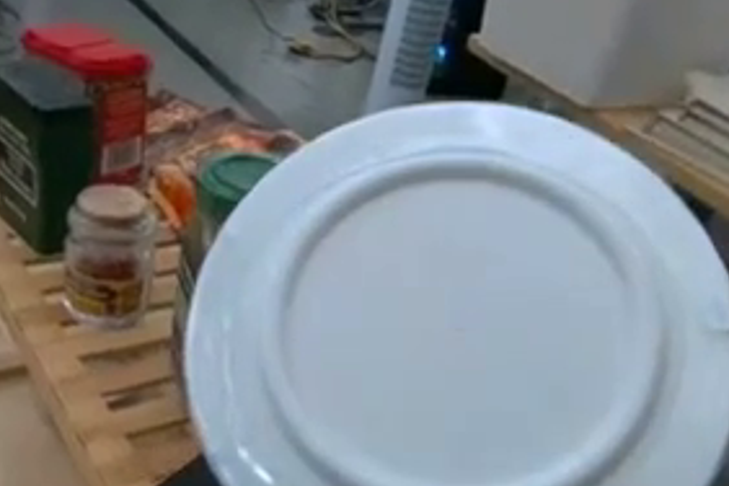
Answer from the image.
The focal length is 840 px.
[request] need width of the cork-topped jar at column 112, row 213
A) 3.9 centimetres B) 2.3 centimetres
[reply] A)
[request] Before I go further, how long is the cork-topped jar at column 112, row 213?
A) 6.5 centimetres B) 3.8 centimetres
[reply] A)
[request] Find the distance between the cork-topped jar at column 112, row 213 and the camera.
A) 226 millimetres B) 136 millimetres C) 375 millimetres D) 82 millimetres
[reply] C)
